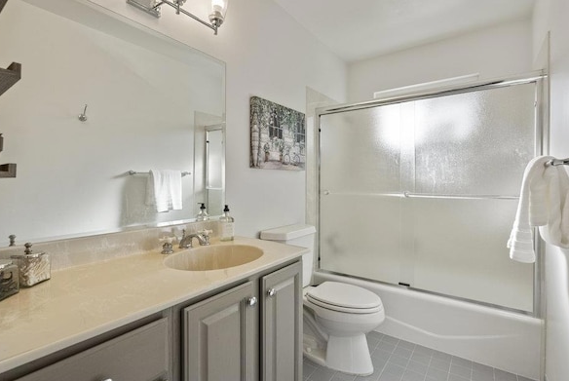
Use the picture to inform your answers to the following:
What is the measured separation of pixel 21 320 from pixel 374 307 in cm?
163

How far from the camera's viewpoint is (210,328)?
946 millimetres

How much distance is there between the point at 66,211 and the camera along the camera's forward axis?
1085 mm

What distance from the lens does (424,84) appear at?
108 inches

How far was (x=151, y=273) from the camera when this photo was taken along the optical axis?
103cm

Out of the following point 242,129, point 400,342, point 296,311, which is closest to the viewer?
point 296,311

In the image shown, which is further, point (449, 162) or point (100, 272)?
point (449, 162)

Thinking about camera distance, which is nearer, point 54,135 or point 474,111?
point 54,135

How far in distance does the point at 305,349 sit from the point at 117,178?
5.30ft

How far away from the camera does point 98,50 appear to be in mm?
1171

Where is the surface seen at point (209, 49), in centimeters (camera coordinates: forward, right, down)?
(160, -42, -80)

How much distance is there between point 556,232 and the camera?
44.9 inches

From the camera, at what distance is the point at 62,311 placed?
736 millimetres

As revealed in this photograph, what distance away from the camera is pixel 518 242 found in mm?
1265

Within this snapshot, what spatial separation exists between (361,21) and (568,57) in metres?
1.45

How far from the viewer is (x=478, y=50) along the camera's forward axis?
2466 millimetres

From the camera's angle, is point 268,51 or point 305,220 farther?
point 305,220

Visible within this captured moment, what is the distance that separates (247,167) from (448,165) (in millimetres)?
1541

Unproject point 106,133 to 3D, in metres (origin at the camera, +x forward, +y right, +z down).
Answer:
(1.21, -0.76, -0.25)

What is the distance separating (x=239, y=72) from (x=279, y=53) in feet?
1.64

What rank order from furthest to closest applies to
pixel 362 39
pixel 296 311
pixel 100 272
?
pixel 362 39
pixel 296 311
pixel 100 272

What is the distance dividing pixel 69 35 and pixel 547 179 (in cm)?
195

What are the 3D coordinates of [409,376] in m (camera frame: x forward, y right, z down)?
(1.80, 0.77, 1.14)
